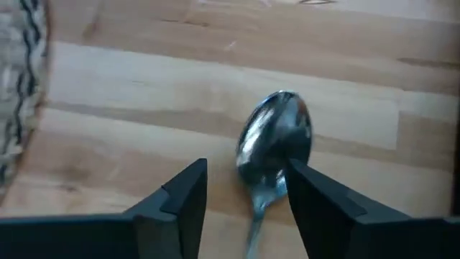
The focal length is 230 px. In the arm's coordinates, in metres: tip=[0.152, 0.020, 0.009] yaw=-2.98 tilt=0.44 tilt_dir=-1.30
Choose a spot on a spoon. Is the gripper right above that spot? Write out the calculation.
Spoon: at (277, 140)
Where the gripper would land: (252, 167)
Error right in the image ~ 0.012 m
Error up in the image ~ 0.013 m
Image right, in the arm's axes = (cos(yaw), sin(yaw)) = (cos(-2.98), sin(-2.98)) = (-0.987, -0.161)
Image up, in the arm's axes = (-sin(yaw), cos(yaw)) = (0.161, -0.987)
Move = error right * image right + error up * image up = 0.012 * (-0.987, -0.161) + 0.013 * (0.161, -0.987) = (-0.010, -0.015) m
Target = tip + move = (0.152, 0.020) + (-0.010, -0.015) = (0.142, 0.005) m
Distance to move = sqrt((-0.010)**2 + (-0.015)**2) = 0.018 m
Lined up (within 0.02 m)? 0.018 < 0.02, so yes
